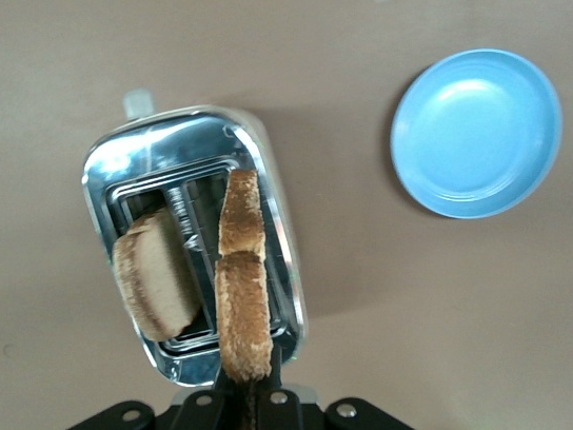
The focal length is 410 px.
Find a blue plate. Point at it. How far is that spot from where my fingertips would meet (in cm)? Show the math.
Where the fingertips would meet: pixel (252, 367), depth ≈ 16.4 cm
Blue plate: pixel (477, 126), depth ≈ 48.9 cm
Forward = object depth - fingertip depth = 48.9 - 16.4 = 32.5 cm
Right of the fingertips ≈ 25.0 cm
Down from the fingertips ≈ -16.6 cm
Straight-line distance = √(forward² + right² + down²) = √(32.5² + 25.0² + (-16.6)²) = 44.2 cm
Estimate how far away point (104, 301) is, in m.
0.55
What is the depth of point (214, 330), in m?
0.36
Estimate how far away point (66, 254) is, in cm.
53.2
